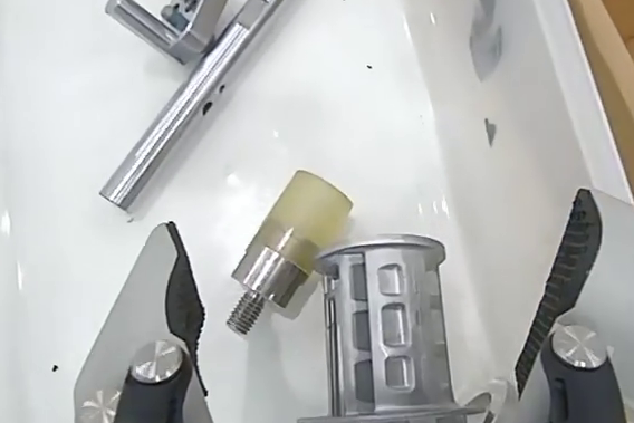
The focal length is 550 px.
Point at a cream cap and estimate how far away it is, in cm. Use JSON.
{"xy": [286, 248], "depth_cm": 18.6}
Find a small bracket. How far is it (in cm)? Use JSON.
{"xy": [191, 7], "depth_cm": 21.5}
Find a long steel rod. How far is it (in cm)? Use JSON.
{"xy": [221, 59], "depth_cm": 21.9}
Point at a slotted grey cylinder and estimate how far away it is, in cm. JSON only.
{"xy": [386, 342], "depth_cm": 16.1}
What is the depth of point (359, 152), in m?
0.218
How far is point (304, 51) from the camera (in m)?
0.227
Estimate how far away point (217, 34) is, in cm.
22.5
